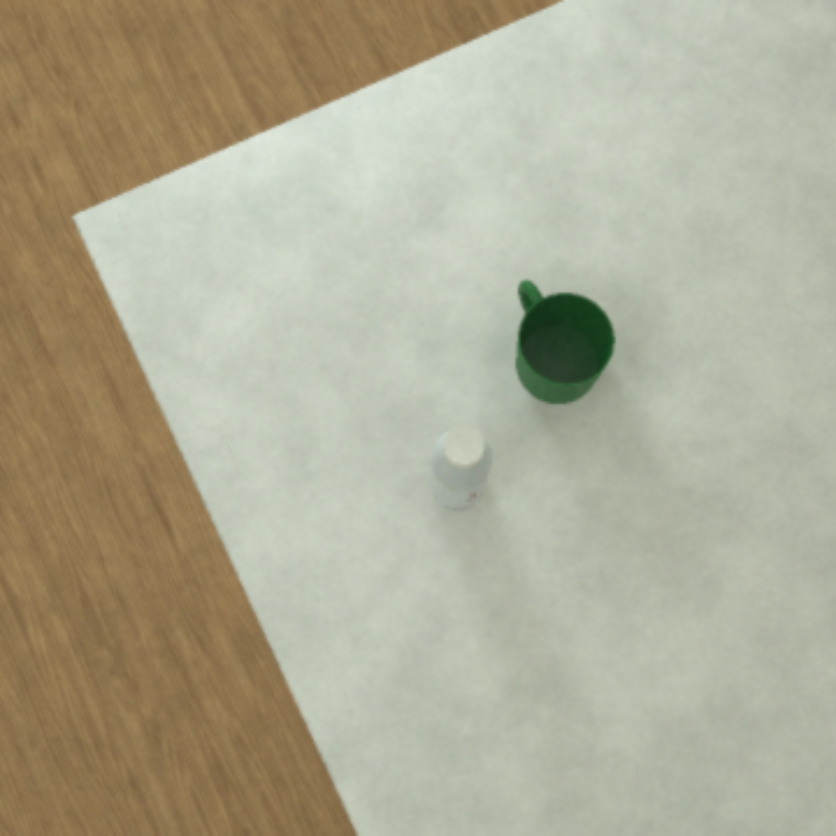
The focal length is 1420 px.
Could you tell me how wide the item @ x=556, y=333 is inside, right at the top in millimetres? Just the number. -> 75
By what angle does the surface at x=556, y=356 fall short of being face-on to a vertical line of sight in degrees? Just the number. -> 0
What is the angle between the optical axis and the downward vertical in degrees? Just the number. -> 14
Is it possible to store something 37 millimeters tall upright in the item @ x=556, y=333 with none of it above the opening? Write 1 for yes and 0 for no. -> 1
